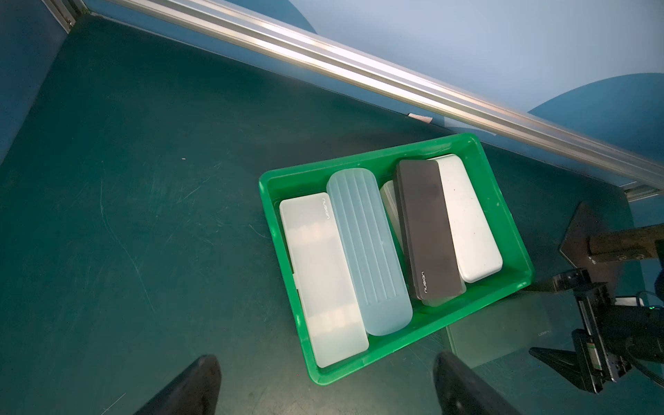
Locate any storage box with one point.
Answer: (359, 159)
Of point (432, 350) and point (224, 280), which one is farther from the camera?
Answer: The farther one is point (432, 350).
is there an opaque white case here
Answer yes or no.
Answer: yes
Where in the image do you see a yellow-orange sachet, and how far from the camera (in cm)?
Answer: I can't tell, because I don't see any yellow-orange sachet.
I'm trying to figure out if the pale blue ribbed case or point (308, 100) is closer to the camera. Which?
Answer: It looks like the pale blue ribbed case is nearer.
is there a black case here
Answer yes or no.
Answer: yes
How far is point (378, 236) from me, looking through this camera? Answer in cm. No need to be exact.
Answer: The camera is 32 centimeters from point (378, 236).
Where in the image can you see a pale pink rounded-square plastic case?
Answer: I can't spot any pale pink rounded-square plastic case.
